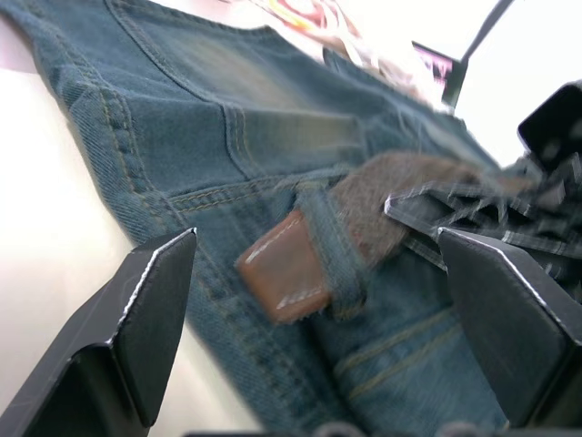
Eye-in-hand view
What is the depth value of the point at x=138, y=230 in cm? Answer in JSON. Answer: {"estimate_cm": 12.9}
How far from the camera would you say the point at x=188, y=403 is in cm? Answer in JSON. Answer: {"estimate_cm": 9.6}
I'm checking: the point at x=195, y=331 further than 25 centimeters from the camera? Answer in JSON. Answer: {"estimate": false}
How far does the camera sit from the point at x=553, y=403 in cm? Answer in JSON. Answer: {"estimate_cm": 6.1}
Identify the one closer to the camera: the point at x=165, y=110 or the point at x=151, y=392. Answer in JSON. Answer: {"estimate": "point at x=151, y=392"}
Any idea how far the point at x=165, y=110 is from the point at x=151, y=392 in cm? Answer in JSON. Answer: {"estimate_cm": 15.1}
